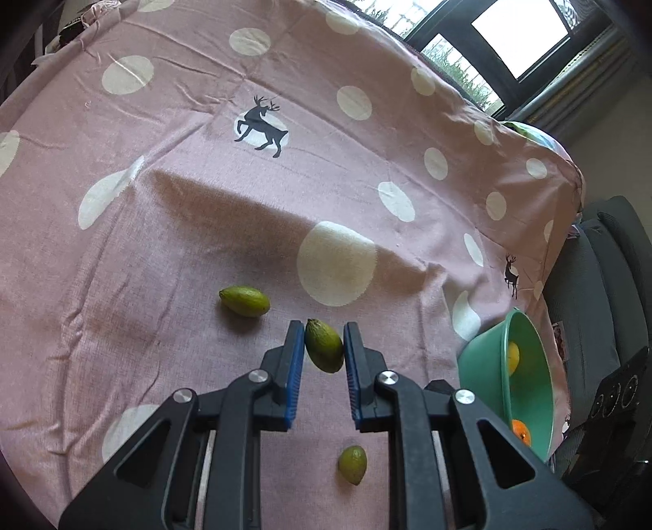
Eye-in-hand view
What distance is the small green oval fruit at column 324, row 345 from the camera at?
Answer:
117 mm
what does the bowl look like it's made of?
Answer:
probably plastic
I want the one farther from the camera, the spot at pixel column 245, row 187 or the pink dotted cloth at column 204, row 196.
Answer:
the spot at pixel column 245, row 187
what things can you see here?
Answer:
there are three small green oval fruits, a green bowl with yellow and orange items in it, a pink dotted cloth, a dark couch, a window and a black gripper.
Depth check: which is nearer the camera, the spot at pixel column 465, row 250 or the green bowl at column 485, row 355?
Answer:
the green bowl at column 485, row 355
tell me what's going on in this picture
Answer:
a black two-fingered gripper is at a small green fruit over a table covered in a pink cloth, with more fruit and a green bowl nearby.
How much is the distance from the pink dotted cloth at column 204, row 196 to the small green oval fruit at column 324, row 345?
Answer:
122 mm
